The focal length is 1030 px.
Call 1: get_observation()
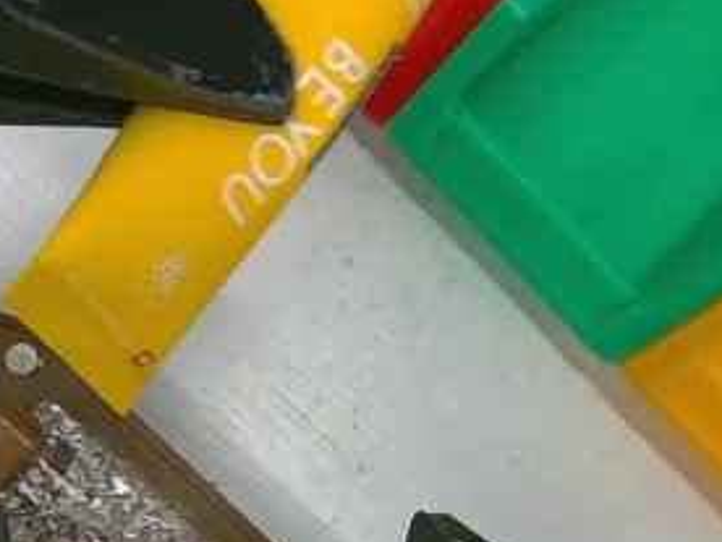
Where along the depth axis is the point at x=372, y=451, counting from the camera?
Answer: 399mm
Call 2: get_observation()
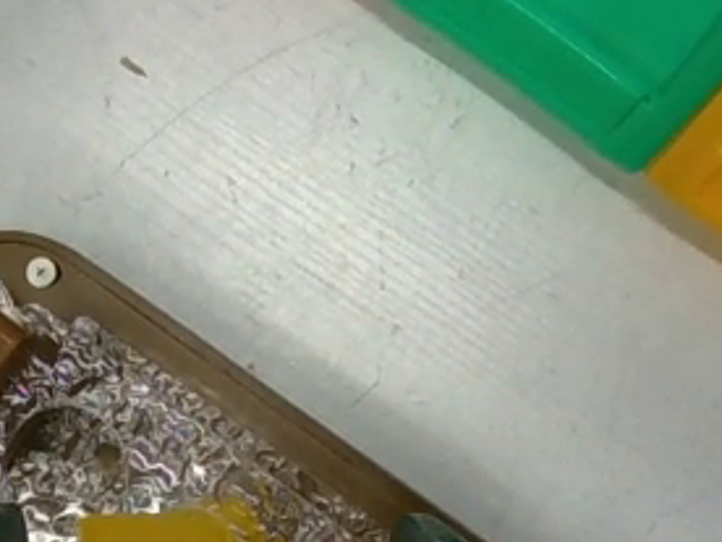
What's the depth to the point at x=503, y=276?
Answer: 396mm
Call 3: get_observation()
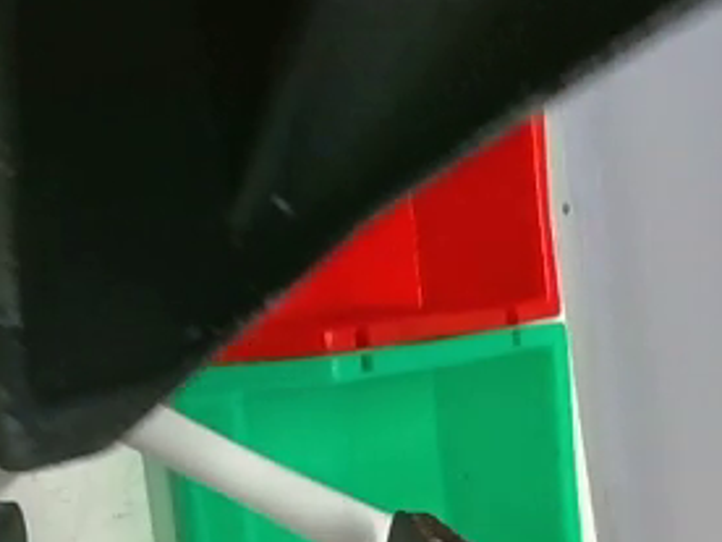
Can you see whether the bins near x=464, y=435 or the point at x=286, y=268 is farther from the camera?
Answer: The bins near x=464, y=435
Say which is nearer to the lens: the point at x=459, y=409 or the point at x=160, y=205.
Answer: The point at x=160, y=205
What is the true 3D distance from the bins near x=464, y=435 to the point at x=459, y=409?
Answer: 13mm
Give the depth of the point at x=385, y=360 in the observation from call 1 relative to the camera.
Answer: 407mm
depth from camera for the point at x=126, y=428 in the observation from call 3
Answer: 101mm
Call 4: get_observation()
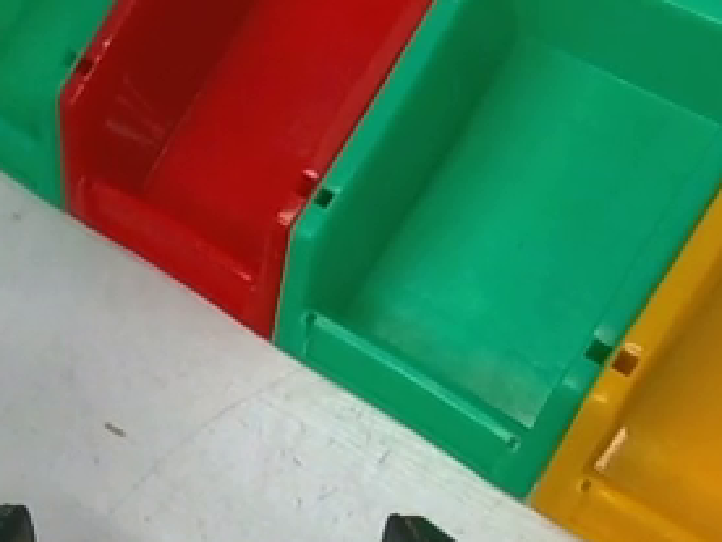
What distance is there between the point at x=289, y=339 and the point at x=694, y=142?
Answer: 179mm
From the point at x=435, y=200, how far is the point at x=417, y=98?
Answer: 66mm
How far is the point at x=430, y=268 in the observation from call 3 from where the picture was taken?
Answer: 524mm
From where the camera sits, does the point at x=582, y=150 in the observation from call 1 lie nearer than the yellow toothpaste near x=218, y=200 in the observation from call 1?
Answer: Nope
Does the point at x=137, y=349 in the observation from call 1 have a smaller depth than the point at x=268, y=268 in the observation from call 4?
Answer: Yep
